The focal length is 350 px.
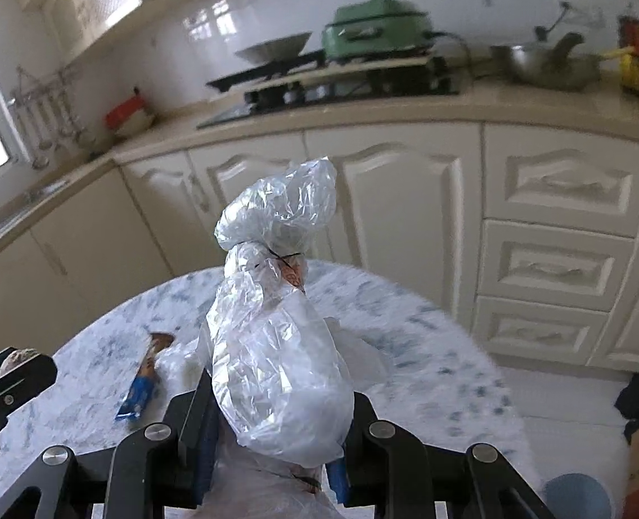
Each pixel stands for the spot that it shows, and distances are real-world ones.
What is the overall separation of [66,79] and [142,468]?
188.4 cm

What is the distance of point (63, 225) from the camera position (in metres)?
0.95

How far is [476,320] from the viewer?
2.825ft

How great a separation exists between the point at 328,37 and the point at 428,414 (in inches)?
30.25

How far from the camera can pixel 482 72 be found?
79.4cm

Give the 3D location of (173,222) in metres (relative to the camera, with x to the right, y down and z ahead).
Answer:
(-0.523, -0.137, 1.174)

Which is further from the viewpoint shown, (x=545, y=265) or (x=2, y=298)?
(x=2, y=298)

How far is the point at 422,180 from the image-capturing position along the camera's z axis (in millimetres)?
700

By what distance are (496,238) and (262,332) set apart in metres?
0.74

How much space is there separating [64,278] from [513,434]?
4.223ft

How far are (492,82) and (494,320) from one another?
59.5 cm

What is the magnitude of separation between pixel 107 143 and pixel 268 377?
6.051 feet

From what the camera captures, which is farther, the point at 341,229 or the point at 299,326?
the point at 341,229

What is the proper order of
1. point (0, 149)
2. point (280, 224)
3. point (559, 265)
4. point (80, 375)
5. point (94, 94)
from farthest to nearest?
point (94, 94)
point (0, 149)
point (559, 265)
point (80, 375)
point (280, 224)

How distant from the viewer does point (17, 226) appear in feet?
2.61

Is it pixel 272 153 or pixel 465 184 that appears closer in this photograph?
pixel 465 184

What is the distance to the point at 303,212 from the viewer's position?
0.12 m

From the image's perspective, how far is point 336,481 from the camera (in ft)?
0.24

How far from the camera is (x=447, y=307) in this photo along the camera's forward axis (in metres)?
0.88

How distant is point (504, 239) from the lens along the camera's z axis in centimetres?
69.3

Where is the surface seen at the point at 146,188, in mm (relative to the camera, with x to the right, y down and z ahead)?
(-605, -263, 1107)

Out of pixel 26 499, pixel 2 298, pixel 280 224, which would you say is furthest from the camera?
pixel 2 298

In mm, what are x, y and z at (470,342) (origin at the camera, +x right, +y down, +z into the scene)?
(127, 66, 263)
